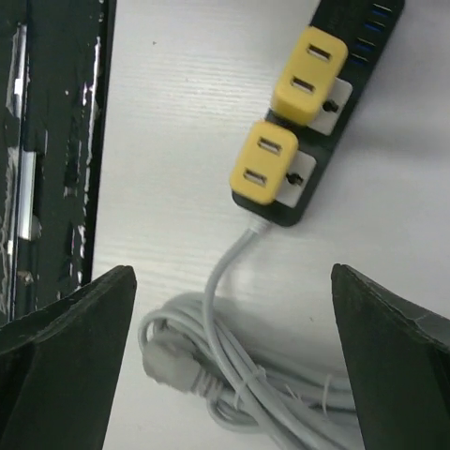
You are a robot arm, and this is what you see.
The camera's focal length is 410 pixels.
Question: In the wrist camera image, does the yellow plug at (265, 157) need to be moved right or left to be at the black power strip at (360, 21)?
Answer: Right.

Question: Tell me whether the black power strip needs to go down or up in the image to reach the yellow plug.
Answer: Down.

